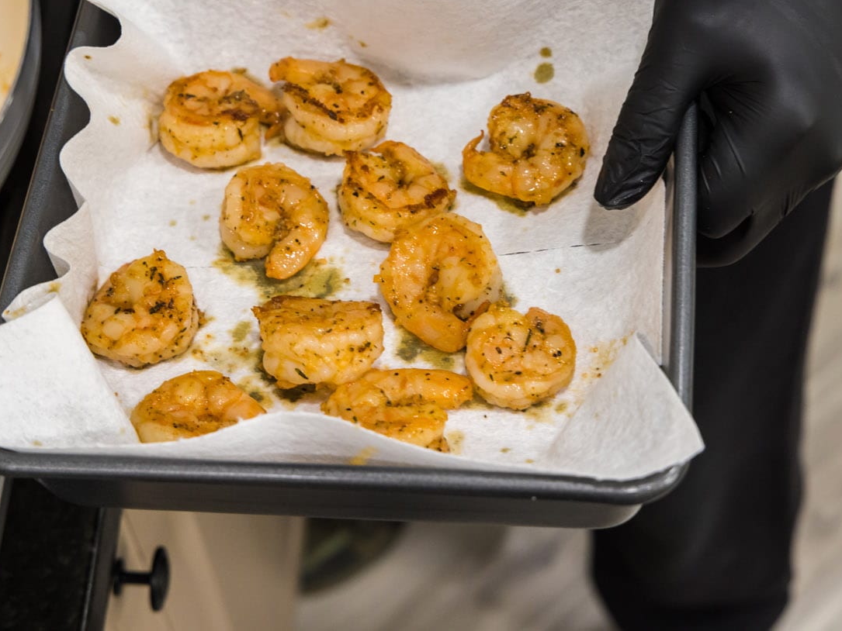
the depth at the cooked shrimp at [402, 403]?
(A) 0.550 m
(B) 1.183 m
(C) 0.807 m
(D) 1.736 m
A
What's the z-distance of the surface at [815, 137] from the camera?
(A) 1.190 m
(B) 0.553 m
B
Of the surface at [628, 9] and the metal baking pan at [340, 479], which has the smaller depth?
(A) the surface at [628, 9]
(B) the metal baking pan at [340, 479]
B
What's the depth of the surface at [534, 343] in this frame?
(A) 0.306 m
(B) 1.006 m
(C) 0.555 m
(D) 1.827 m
C
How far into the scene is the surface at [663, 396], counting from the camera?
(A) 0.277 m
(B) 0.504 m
B
